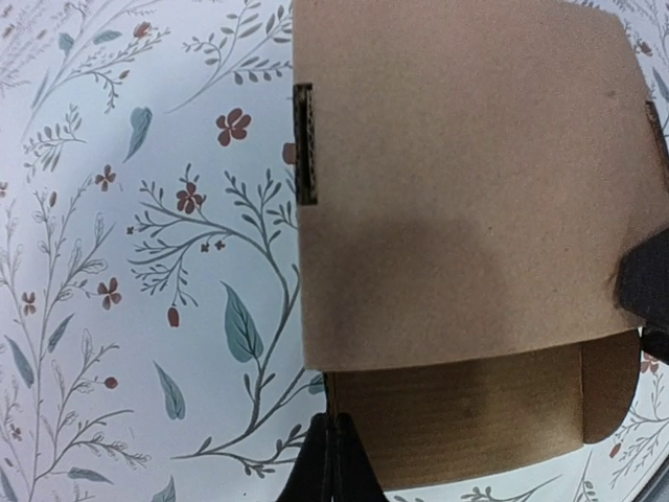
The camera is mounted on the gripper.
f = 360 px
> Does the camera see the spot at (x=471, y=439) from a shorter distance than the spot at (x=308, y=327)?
no
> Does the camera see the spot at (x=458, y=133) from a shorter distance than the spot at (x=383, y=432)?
yes
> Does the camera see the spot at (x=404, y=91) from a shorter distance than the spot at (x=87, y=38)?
yes
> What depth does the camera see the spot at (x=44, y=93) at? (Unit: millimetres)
156
